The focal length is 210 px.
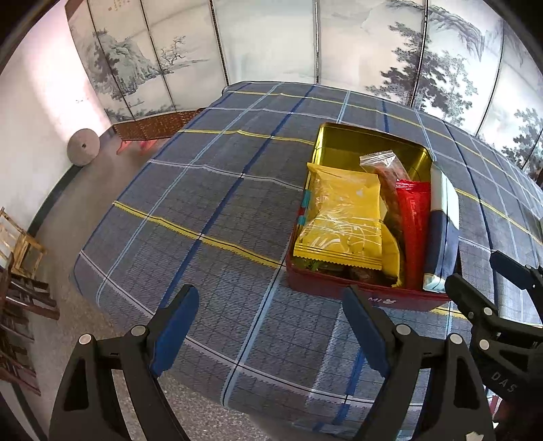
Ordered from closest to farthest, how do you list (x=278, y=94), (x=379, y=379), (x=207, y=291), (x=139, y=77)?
(x=379, y=379) < (x=207, y=291) < (x=278, y=94) < (x=139, y=77)

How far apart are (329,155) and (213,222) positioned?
0.20 metres

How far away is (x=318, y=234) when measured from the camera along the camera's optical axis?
159 mm

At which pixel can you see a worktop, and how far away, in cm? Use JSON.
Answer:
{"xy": [203, 189], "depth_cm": 28.4}

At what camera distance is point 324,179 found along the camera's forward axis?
0.18 m

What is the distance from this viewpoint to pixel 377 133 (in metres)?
0.26

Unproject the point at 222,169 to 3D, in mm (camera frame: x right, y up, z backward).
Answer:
(-74, 94, -304)

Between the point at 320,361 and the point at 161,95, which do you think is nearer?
the point at 320,361

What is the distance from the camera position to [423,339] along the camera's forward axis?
0.193 feet

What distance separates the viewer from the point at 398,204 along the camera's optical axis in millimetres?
168

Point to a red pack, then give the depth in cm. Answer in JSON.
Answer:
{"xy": [412, 223], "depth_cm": 15.3}

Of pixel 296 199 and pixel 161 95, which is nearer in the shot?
pixel 296 199

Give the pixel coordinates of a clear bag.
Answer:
[383,169]

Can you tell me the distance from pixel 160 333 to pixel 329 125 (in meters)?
0.31

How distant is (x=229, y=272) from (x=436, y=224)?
0.21 meters

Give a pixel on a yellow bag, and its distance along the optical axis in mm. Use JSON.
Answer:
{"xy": [339, 221], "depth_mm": 159}

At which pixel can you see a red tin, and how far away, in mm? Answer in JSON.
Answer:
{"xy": [326, 285], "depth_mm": 161}

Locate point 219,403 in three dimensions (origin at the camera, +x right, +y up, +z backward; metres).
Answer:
(-0.047, -0.159, -0.139)

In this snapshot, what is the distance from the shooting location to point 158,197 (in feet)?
0.94

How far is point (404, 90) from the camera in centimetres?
67.4

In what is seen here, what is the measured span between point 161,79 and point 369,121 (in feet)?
4.49

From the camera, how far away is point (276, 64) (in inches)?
32.11
